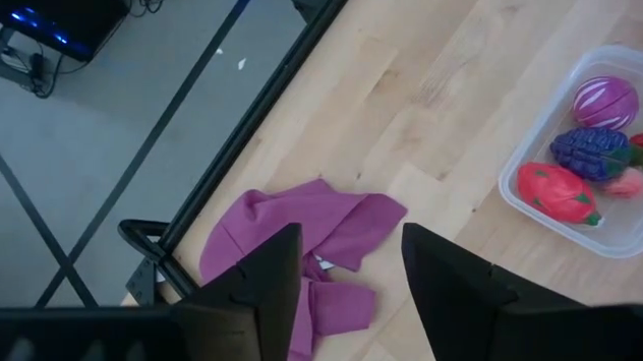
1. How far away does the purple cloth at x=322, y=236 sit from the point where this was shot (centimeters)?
Approx. 39.0 centimeters
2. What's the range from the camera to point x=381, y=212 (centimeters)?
Approx. 38.7 centimeters
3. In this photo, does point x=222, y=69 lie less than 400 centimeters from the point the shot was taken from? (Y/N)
Y
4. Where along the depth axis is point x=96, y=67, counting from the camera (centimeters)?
Approx. 204.6 centimeters
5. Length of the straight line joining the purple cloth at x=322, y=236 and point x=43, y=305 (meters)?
Approx. 2.197 meters
